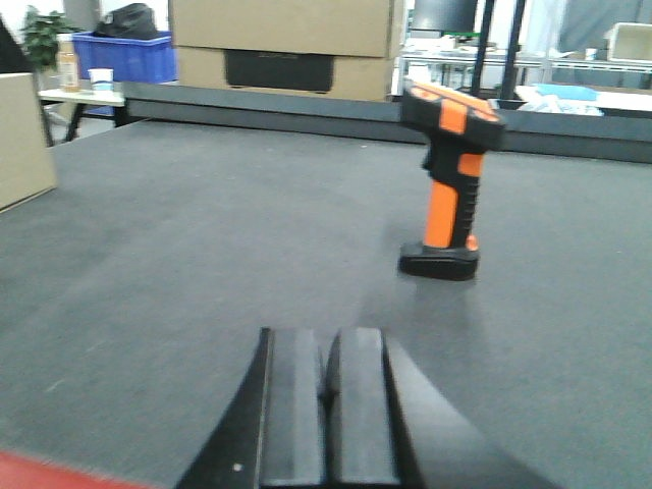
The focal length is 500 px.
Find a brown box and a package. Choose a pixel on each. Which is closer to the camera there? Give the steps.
Brown box: pixel (28, 175), depth ~ 66.1 cm
Package: pixel (313, 75), depth ~ 109.8 cm
Comparison: 66.1 < 109.8
Closer: brown box
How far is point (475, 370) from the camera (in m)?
0.368
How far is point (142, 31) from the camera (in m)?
1.920
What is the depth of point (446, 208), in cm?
47.8
